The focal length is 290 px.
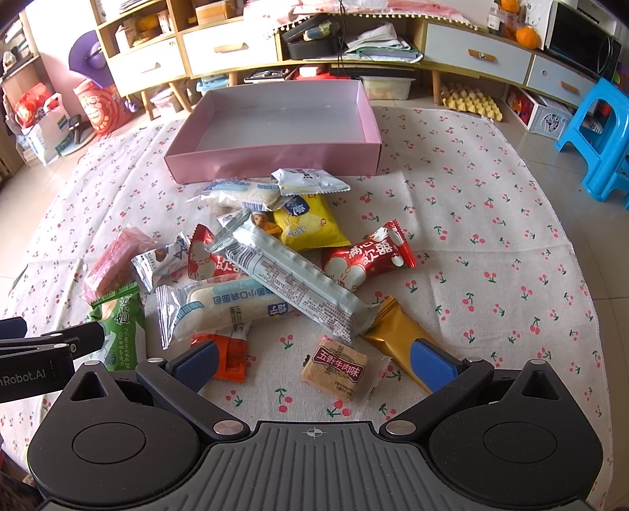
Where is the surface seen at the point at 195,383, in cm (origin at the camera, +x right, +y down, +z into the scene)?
(-4.6, 4.3, 10.0)

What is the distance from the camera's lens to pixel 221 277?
0.752ft

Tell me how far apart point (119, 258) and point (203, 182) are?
14.1cm

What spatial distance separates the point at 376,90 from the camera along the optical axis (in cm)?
101.7

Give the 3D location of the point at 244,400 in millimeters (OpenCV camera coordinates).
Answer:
(-54, 98, 202)

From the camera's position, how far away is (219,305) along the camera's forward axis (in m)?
0.212

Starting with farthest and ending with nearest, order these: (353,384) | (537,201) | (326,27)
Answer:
1. (326,27)
2. (537,201)
3. (353,384)

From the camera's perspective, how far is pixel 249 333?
0.231 metres

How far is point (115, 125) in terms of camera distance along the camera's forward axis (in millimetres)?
1136

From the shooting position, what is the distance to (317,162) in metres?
0.314

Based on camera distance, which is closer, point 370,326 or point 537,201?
point 370,326

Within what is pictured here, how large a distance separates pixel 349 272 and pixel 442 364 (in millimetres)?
149

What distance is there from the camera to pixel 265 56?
2.913 ft

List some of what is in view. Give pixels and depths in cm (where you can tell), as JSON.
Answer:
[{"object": "long grey-white packet", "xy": [299, 283], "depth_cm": 21.3}, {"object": "empty pink box", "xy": [275, 161], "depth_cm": 31.1}, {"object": "gold packet", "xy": [397, 334], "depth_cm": 21.8}, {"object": "yellow packet", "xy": [311, 223], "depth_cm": 26.3}, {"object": "orange packet", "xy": [231, 356], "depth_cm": 21.2}, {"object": "blue stool", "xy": [602, 133]}]

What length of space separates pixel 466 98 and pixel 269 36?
87.4 centimetres

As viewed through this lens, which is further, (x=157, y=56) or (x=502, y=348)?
(x=157, y=56)

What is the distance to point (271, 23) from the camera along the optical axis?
0.767m

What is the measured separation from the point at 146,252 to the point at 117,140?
0.372m
